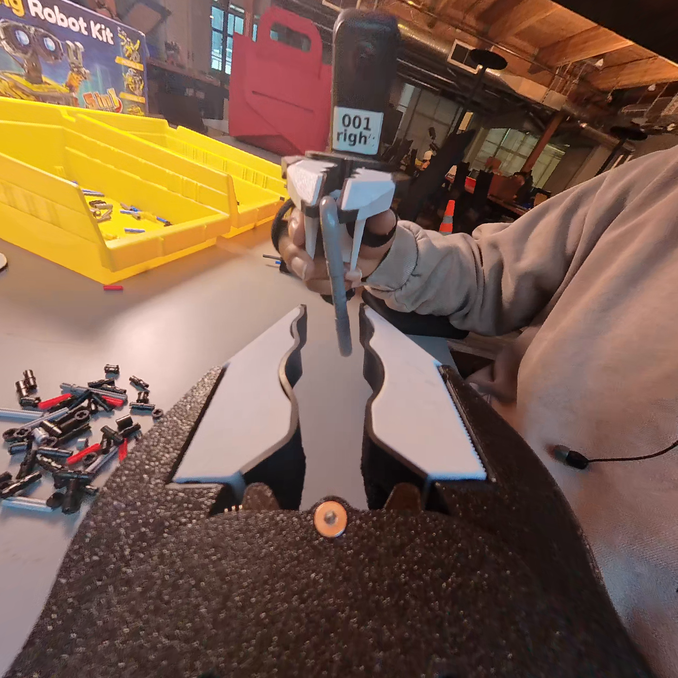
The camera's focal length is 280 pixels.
Prompt: Can you tell if the printed kit box at <73, 55> is closer to the camera than the point at <246, 337>? Reply YES or NO.
Response: NO.

Prompt: Could you tell me how far apart the printed kit box at <73, 55> and the red carrier at <279, 84> really are? Answer in a sentence.
Response: The distance from the printed kit box at <73, 55> to the red carrier at <279, 84> is 56.9 cm.

Prompt: Judge whether the red carrier at <279, 84> lies more than 50 cm away from the camera. Reply YES or NO.
Response: YES.

Prompt: The point at <249, 219> — depth? Answer in a sentence.
Response: The depth of the point at <249, 219> is 49.2 cm.

Prompt: The point at <344, 397> — depth? Answer in a sentence.
Response: Seen from the camera, the point at <344, 397> lies at a depth of 28.2 cm.

Prompt: From this vantage point, how far off is the point at <8, 433>? Answer in a sentence.
Response: The image puts the point at <8, 433> at a depth of 17.3 cm.

Prompt: Tell me the distance between the point at <67, 259> and the grey table at <183, 330>. Answer in a sentence.
Response: The actual distance between the point at <67, 259> and the grey table at <183, 330> is close to 14.5 cm.

